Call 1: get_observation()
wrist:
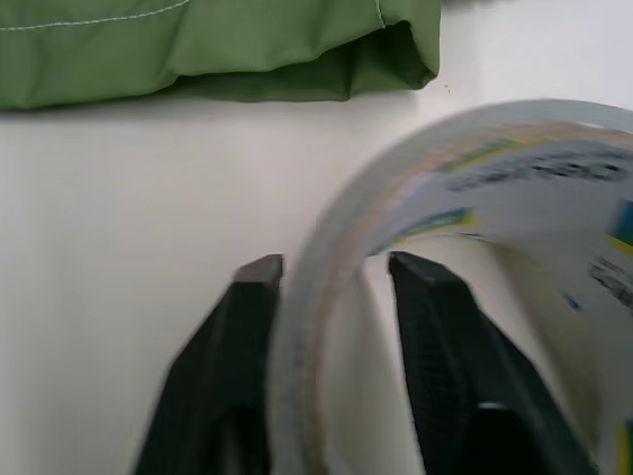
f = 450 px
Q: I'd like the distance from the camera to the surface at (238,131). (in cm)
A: 13.4
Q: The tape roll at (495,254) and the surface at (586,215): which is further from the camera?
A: tape roll at (495,254)
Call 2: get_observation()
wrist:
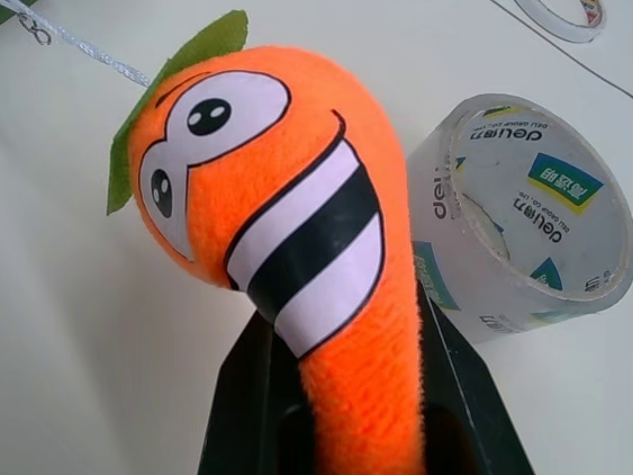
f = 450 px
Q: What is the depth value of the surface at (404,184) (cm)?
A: 7.2
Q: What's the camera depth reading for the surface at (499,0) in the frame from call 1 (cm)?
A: 14.6
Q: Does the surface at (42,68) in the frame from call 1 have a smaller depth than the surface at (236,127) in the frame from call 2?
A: No
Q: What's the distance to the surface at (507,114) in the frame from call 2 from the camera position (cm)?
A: 16.9
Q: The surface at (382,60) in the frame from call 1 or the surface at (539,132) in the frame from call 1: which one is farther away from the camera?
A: surface at (382,60) in the frame from call 1
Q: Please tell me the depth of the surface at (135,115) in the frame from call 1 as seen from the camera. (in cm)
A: 13.8
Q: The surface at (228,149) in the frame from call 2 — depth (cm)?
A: 6.5
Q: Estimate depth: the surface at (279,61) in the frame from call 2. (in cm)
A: 7.7
